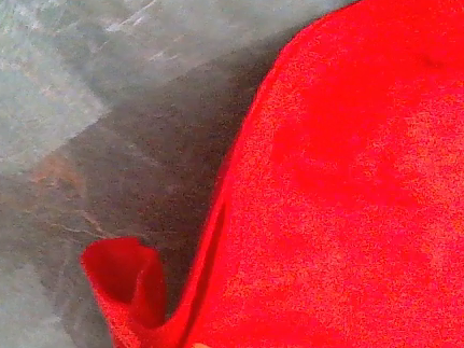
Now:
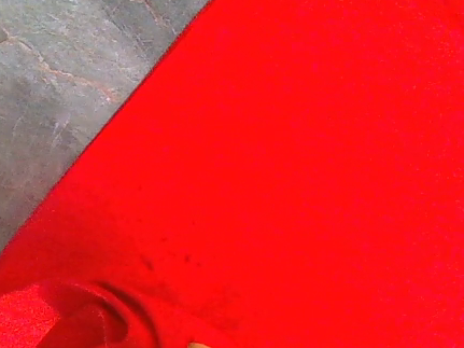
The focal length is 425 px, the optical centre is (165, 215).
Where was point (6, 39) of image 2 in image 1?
out of view
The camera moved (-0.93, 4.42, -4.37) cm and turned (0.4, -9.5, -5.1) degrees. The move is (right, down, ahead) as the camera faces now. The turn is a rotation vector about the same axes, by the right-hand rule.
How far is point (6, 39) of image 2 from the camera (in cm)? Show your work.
In image 1: out of view, so can't triangulate
Estimated depth ≈ 17.2 cm
